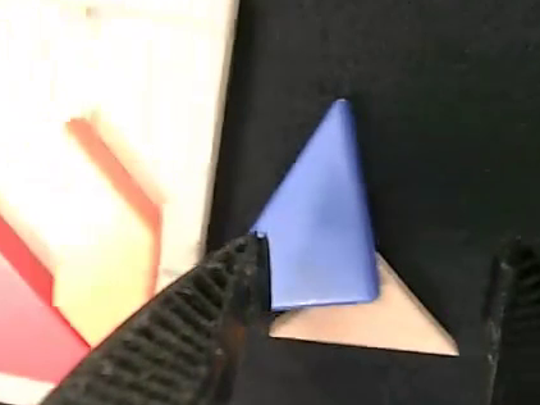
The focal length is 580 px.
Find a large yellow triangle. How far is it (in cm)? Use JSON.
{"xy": [390, 323], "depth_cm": 14.7}
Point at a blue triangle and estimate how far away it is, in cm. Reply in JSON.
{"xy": [314, 221], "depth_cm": 14.1}
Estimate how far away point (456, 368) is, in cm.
15.8
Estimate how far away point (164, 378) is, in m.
0.089
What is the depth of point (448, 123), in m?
0.139
